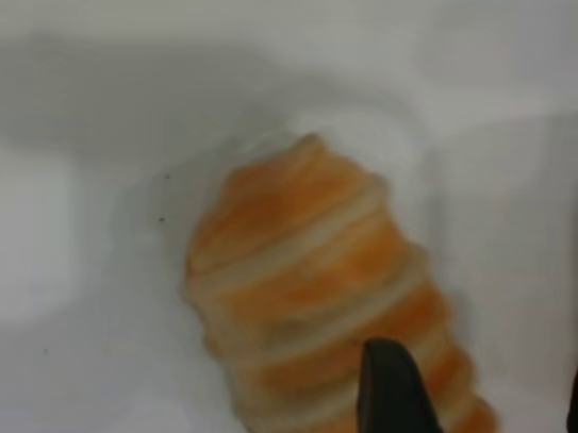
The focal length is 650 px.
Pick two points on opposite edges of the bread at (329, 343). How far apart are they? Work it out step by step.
True span ~ 6.8 cm
Opposite edges: (229, 388), (442, 295)
Span in pixels = sqrt((442 - 229)**2 + (388 - 295)**2) = 232 px
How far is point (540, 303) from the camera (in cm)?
22.4
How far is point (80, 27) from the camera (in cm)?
18.7
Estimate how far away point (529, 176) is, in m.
0.22
